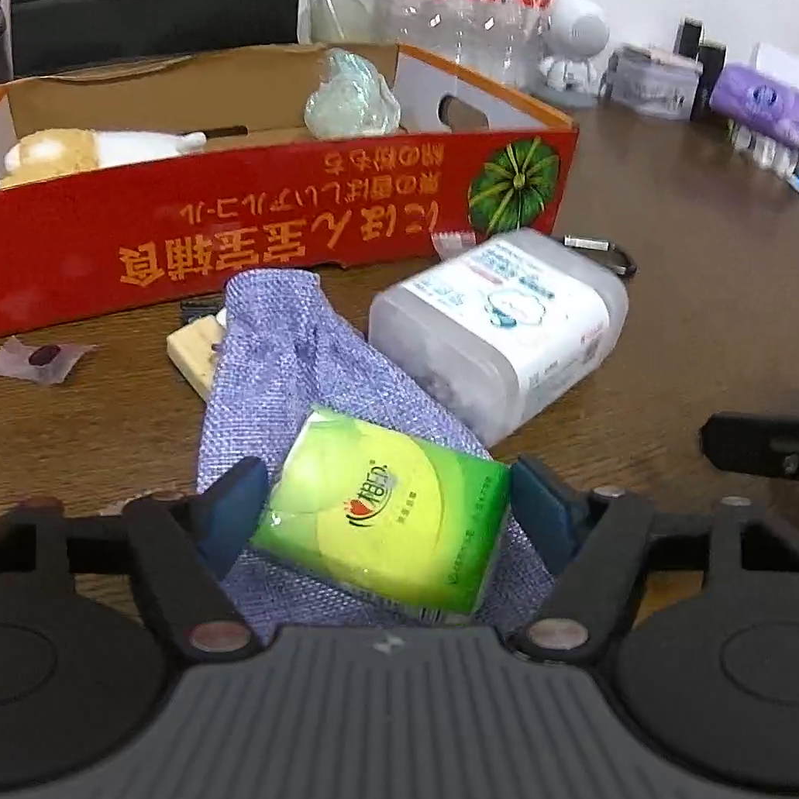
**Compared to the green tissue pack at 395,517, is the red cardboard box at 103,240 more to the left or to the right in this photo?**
left

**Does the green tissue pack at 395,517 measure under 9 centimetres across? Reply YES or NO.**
YES

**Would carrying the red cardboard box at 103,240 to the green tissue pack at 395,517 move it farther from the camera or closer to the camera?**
closer

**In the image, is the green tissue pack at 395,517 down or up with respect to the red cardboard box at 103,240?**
down

